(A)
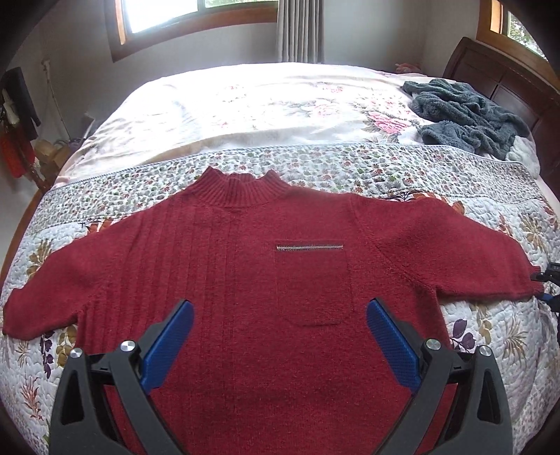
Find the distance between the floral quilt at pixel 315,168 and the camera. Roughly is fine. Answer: Roughly 38 cm.
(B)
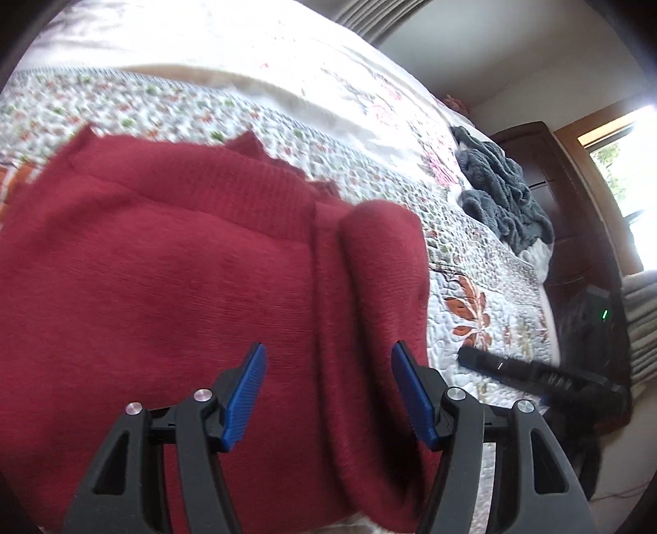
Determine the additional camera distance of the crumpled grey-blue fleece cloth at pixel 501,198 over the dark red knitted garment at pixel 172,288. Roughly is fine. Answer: Roughly 56 cm.
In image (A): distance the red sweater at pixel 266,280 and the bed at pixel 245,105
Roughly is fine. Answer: Roughly 57 cm.
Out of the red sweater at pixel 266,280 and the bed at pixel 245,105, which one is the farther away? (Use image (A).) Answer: The bed.
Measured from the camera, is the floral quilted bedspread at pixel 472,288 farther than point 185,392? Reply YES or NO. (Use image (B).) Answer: YES.
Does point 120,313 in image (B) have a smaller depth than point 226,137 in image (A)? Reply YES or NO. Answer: YES.
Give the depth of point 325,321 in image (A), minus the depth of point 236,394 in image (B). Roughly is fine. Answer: 14 cm.
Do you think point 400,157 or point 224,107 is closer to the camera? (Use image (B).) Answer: Point 224,107.
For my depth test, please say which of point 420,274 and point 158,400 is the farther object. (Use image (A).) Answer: Point 420,274.
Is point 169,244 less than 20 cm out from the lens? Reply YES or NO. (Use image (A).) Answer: NO.
